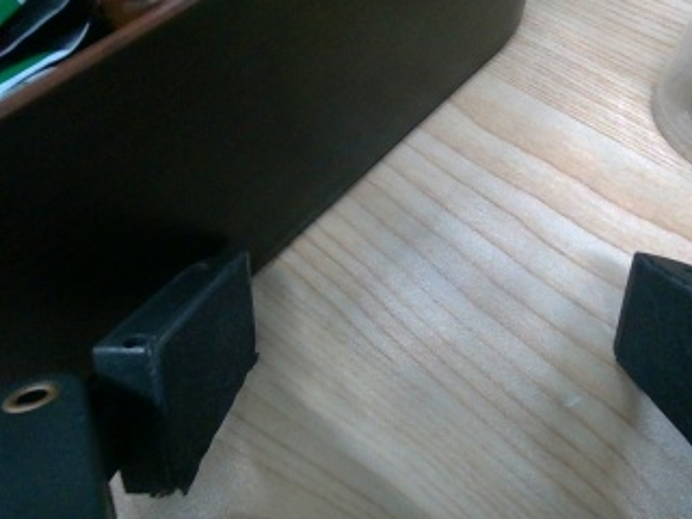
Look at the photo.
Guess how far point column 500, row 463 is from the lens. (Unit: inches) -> around 3.5 inches
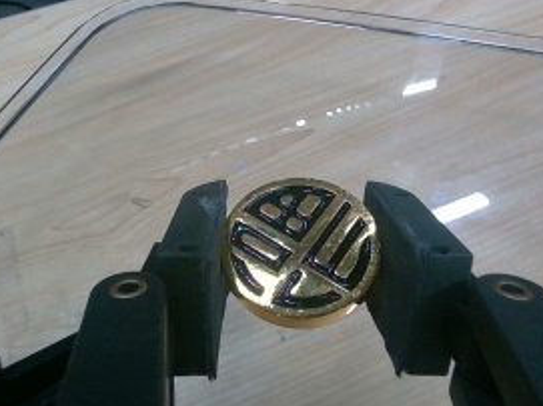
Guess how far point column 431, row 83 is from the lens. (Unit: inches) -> around 9.6 inches
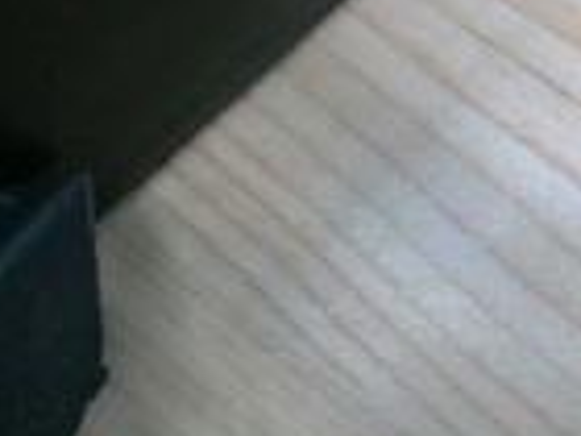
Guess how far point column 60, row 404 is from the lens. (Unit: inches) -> around 3.2 inches
